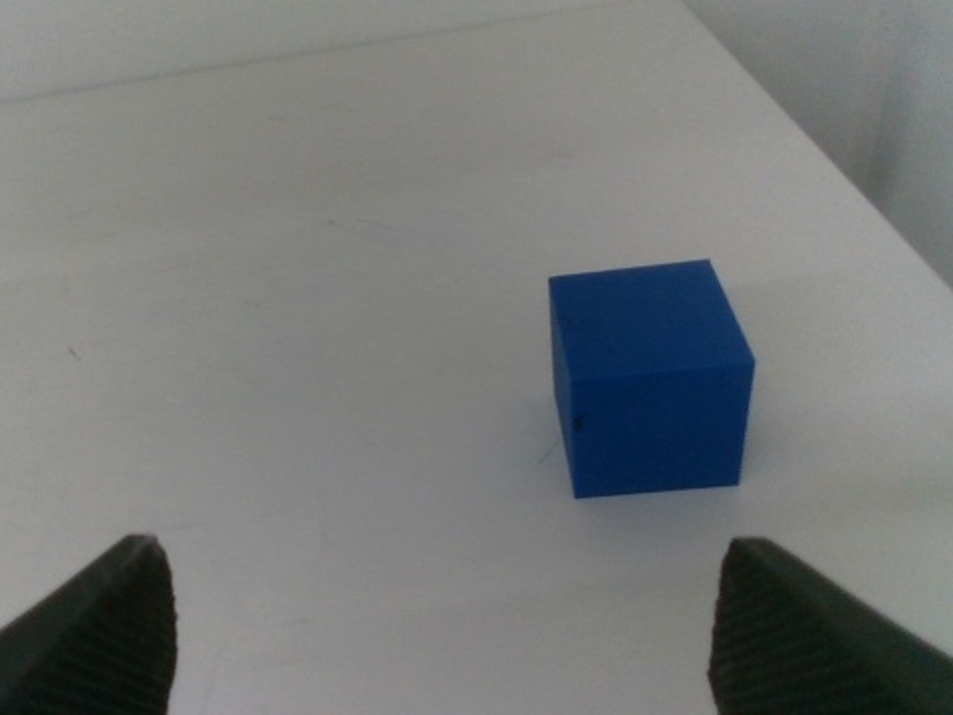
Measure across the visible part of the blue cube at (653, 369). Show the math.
True span ≈ 6.9 cm
Edge pixels: (645, 267), (663, 490)
Span in pixels = sqrt((663 - 645)^2 + (490 - 267)^2) = 224 px
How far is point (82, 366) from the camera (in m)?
0.372
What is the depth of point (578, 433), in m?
0.264
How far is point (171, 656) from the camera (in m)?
0.117
